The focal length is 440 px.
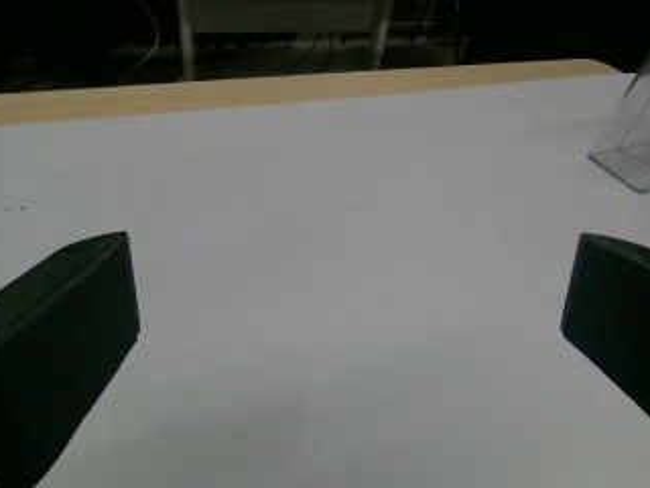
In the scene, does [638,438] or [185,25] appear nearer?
[638,438]

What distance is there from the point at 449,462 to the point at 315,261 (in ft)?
0.423

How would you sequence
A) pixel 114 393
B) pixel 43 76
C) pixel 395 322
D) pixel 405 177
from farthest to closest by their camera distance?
1. pixel 43 76
2. pixel 405 177
3. pixel 395 322
4. pixel 114 393

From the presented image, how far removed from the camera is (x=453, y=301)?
0.257 meters

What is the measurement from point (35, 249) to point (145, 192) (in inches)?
2.93

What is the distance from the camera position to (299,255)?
10.62 inches

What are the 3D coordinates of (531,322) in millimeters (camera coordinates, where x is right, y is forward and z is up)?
(118, 253, -45)

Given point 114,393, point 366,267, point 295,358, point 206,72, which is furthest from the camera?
point 206,72

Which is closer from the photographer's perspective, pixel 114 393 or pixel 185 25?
pixel 114 393

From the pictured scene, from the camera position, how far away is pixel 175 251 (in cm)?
25.9

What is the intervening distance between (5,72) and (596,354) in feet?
6.674

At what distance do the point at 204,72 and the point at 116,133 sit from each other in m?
1.709

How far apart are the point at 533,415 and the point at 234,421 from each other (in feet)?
0.462

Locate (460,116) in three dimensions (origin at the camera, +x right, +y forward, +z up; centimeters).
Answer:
(13.0, 42.5, 12.2)

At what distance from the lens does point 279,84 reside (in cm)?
47.2

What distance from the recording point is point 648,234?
0.327 meters

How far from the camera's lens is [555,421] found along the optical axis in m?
0.210

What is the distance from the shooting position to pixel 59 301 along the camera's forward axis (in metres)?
0.065

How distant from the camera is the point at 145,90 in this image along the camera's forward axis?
425mm

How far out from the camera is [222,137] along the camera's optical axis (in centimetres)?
35.3

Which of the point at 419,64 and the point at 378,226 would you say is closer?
the point at 378,226

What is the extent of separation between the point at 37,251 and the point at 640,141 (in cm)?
45.7

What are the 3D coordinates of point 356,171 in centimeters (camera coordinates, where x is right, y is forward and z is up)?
(2.4, 33.9, 5.5)
